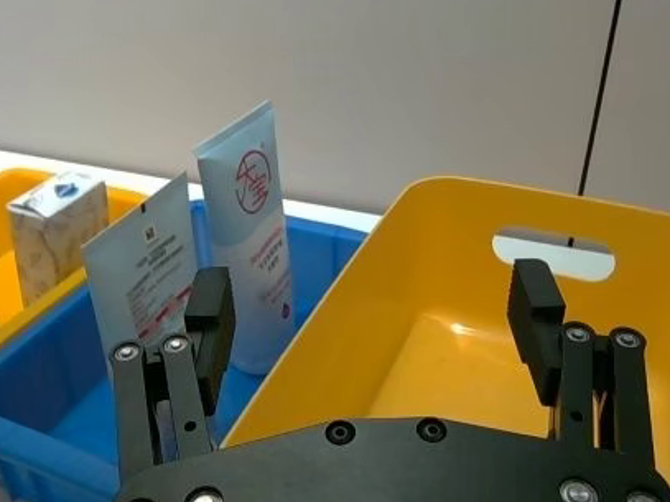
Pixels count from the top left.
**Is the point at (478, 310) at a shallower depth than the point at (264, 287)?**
no

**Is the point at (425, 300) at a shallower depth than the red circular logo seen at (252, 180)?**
no

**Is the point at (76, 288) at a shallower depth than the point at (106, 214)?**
yes

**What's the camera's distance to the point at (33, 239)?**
Roughly 44.3 cm from the viewpoint.

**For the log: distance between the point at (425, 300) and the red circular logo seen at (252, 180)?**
That's roughly 17.9 cm.

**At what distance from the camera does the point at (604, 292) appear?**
About 43.6 cm from the camera.

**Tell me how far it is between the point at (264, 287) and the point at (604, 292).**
Somewhere around 22.9 cm.

